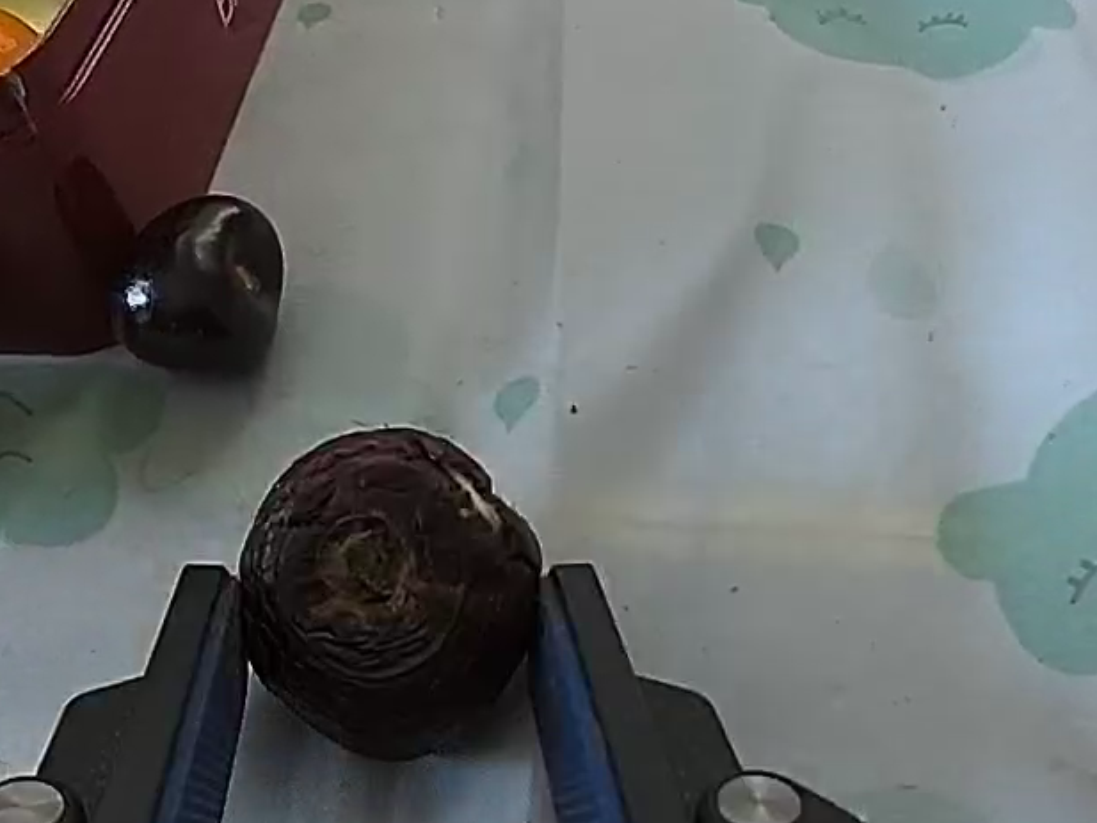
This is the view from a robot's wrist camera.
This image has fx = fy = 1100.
Am I right that the dark wrinkled fruit near column 388, row 571 is wider than 8 centimeters? Reply YES or NO.
Answer:
NO
Looking at the picture, what's the actual width of the dark smooth fruit near column 200, row 290? Answer in a sentence.
Answer:
The width across the dark smooth fruit near column 200, row 290 works out to 2.4 centimeters.
What distance is the dark smooth fruit near column 200, row 290 from the camera at? Answer in a sentence.
Answer:
Looking through the camera, the dark smooth fruit near column 200, row 290 is about 15.3 centimeters away.
